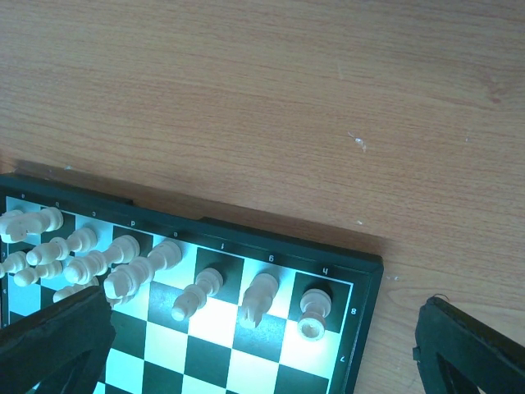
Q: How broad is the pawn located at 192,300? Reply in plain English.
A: About 0.014 m across.
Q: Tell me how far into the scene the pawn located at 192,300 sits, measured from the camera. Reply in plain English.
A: 0.169 m or so.
